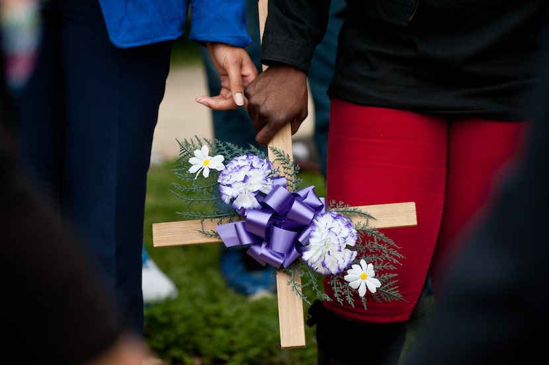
I'd like to know the width of the red pants.
A: 0.21 m
B: 0.77 m
C: 0.50 m
D: 0.33 m
D
Ignoring perspective, which is bigger, the floral arrangement on cross or the purple ribbon bow?
A: the floral arrangement on cross
B: the purple ribbon bow
A
please estimate depth for the floral arrangement on cross
A: 3.10 m
B: 0.71 m
C: 1.49 m
C
Tell me how far into the scene the purple ribbon bow sits, measured from the camera.
A: 1.06 m
B: 2.12 m
C: 1.50 m
C
